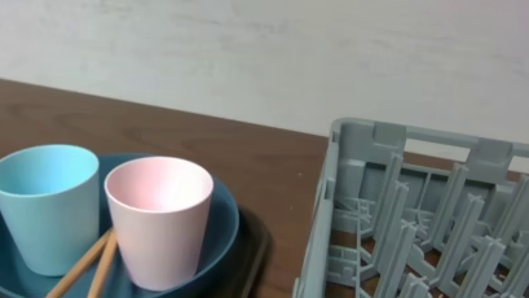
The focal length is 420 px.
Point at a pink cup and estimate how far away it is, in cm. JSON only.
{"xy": [158, 187], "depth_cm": 32.6}
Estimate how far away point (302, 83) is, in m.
0.577
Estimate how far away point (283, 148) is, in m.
0.563
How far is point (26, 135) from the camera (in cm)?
54.2
